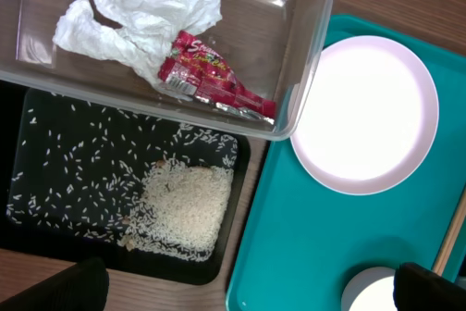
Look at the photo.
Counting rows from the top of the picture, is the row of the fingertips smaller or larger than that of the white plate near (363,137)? Larger.
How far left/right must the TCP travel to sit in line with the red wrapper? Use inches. 2.3 in left.
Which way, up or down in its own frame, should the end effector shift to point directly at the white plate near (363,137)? Down.
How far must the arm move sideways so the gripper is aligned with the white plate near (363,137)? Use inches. 5.5 in right.
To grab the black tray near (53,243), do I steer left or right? Left.
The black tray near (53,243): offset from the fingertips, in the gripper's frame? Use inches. 9.4 in left, 6.5 in down and 8.2 in forward.
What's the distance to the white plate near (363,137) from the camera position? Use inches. About 14.8 in.
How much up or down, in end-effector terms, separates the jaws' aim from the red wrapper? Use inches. 0.8 in up.
